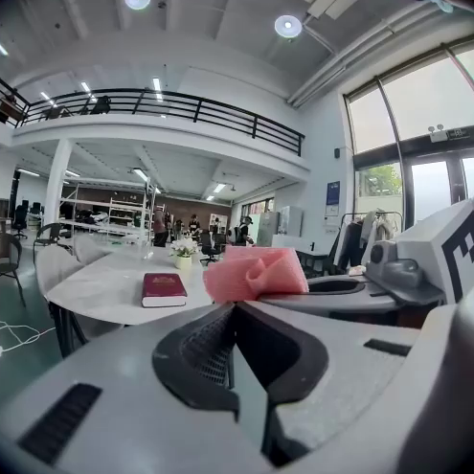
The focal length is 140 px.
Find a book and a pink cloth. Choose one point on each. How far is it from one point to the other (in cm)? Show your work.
Book: at (164, 289), depth ≈ 49.9 cm
Pink cloth: at (246, 274), depth ≈ 12.1 cm
Difference across the image ≈ 32.9 cm
Depth difference = 49.9 − 12.1 = 37.8 cm
Total distance = √(difference across the image² + depth difference²) = √(32.9² + 37.8²) = 50.1 cm
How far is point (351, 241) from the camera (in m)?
1.82
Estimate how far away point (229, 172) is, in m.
4.04
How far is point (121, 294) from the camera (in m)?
0.45
